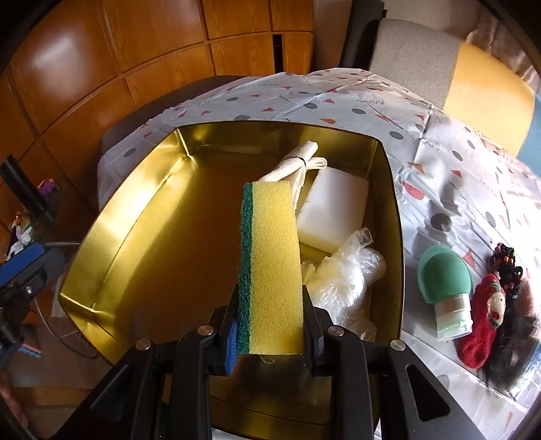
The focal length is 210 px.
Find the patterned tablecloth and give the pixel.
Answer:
[439, 142]

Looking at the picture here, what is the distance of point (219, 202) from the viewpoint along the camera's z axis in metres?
0.226

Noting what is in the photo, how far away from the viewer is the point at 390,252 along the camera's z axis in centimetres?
13.4

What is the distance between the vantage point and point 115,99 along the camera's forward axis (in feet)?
1.582

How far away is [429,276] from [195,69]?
0.998 meters

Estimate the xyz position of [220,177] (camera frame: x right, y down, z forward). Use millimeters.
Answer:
(-60, -73, 248)

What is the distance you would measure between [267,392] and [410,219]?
22.2 cm

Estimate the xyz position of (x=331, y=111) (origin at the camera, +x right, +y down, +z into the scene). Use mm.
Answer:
(121, -242, 337)

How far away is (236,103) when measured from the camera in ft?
1.303

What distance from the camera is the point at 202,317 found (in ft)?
0.523

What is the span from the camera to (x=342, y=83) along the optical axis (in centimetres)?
45.6

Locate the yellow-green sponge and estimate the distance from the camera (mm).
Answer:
(270,267), 99 mm

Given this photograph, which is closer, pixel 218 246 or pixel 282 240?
pixel 282 240

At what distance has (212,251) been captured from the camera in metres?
0.193

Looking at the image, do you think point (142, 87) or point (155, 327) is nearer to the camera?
point (155, 327)

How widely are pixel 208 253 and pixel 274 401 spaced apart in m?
0.143

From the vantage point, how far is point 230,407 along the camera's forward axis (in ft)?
0.384

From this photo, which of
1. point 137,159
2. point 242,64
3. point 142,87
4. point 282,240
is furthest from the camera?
point 242,64

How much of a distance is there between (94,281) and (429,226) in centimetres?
38.9
